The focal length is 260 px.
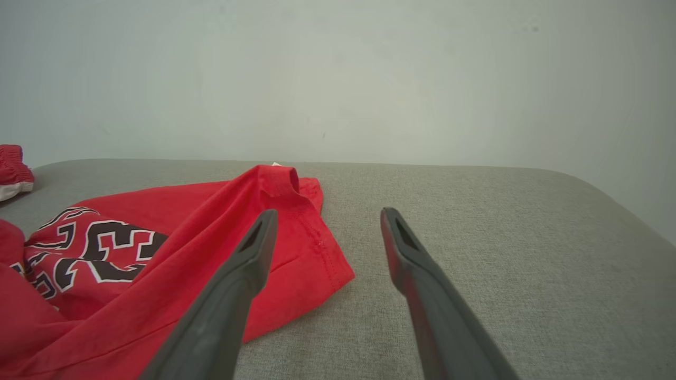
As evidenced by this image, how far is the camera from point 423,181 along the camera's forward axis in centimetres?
35.0

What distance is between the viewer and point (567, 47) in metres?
0.417

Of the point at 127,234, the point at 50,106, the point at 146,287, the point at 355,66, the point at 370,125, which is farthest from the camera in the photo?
the point at 50,106

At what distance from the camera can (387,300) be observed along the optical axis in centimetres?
19.5

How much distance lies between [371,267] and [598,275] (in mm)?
193

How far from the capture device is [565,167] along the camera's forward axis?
50.8cm

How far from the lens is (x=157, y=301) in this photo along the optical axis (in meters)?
0.163

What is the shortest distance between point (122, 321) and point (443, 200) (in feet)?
1.003

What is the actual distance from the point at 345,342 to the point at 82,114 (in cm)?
80.3

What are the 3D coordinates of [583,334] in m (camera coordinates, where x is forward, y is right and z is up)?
(0.169, 0.168, -0.100)

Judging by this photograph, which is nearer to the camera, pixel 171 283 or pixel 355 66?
pixel 171 283

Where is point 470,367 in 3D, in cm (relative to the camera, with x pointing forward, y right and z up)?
(5.2, 2.7, -3.7)

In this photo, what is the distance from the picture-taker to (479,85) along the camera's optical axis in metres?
0.466

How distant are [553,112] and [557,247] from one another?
354mm

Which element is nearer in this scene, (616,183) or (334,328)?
(334,328)

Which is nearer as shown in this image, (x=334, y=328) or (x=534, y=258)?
(x=334, y=328)

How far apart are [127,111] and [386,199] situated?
632 millimetres

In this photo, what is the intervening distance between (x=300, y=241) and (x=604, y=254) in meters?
0.282

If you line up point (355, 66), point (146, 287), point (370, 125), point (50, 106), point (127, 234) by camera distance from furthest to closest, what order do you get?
point (50, 106)
point (370, 125)
point (355, 66)
point (127, 234)
point (146, 287)

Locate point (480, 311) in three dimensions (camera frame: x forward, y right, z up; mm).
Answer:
(187, 103, -89)

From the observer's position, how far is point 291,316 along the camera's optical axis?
0.565 ft

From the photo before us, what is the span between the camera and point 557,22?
0.403 metres

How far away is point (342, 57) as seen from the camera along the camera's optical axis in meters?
0.474
